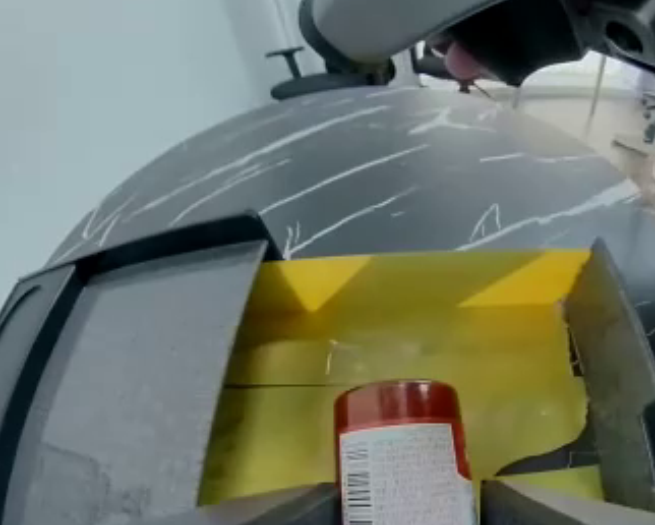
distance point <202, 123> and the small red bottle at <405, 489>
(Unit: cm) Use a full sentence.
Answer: The real-world distance between point <202, 123> and the small red bottle at <405, 489> is approximately 145.3 cm.
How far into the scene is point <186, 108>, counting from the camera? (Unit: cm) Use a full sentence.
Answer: Point <186, 108> lies at roughly 115.1 cm from the camera.
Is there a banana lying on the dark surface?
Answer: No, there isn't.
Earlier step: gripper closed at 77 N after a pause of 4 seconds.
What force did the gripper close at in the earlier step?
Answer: The gripper closed at 77 N.
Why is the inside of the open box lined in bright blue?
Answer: The inside of the box is actually yellow, not blue.
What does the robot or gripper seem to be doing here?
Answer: It seems to be moving a labelled container into or out of an open box.
